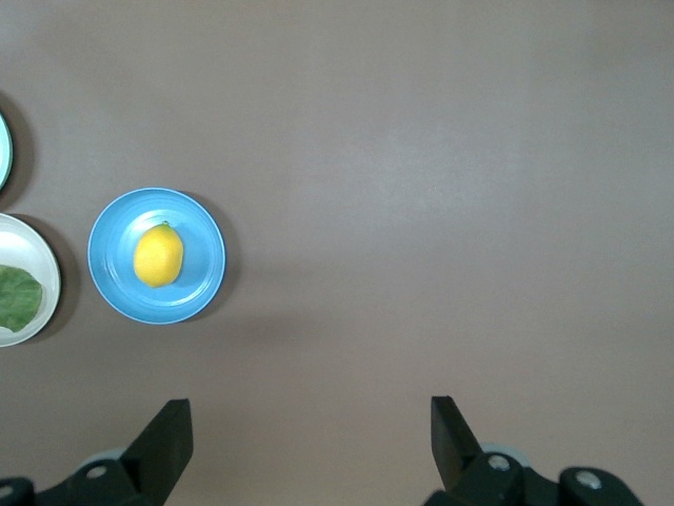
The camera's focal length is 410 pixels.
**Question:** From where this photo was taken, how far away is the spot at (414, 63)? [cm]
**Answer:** 58.3 cm.

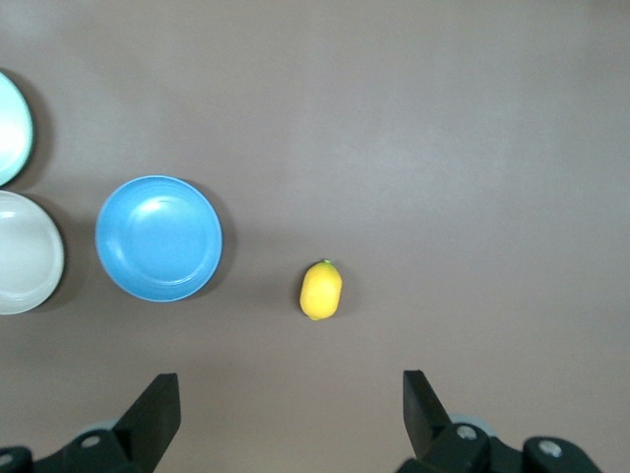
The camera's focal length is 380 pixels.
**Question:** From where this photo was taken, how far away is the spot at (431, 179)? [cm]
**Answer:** 59.1 cm.

